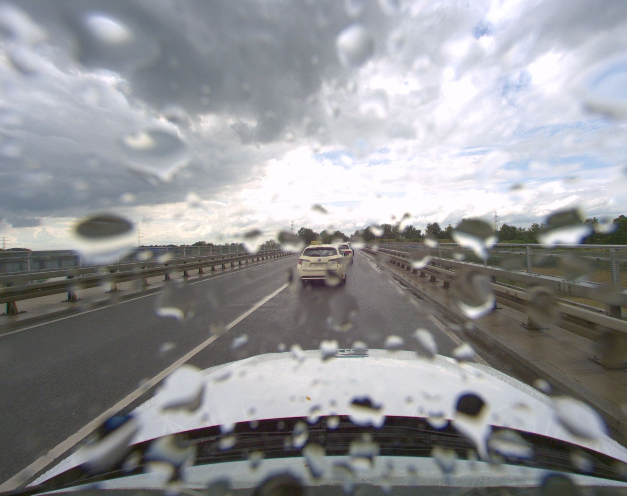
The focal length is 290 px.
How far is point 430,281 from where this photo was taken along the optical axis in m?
9.38

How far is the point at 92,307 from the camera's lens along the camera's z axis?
7.75 m

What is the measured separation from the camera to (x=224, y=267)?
57.7 feet

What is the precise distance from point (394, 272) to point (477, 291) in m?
7.41

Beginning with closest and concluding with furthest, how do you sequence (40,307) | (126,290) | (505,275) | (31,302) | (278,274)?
(505,275) → (40,307) → (31,302) → (126,290) → (278,274)

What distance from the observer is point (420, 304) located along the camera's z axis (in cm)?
664

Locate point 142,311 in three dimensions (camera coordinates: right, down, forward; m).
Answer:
(-3.77, 1.41, 6.93)

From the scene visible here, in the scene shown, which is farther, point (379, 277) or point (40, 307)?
point (379, 277)

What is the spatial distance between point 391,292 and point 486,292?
333cm

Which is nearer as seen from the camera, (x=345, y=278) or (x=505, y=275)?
(x=505, y=275)

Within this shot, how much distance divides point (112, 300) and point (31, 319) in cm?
198

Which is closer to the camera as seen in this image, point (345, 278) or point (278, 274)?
point (345, 278)

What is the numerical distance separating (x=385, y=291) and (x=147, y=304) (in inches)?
250

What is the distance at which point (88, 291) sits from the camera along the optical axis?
9966 millimetres

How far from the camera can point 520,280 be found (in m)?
4.45

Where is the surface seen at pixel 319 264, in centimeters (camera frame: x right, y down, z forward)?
(26, 53, 975)

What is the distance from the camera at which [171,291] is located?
9763 mm

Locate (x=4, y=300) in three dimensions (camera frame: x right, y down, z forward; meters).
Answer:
(-6.16, 1.03, 6.49)

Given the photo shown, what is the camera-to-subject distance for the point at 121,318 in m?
6.36

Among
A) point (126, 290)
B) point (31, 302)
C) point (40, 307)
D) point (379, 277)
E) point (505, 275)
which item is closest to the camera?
point (505, 275)

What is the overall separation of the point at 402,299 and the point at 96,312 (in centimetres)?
706

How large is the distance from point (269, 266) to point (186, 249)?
5542mm

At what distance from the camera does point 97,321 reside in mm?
6317
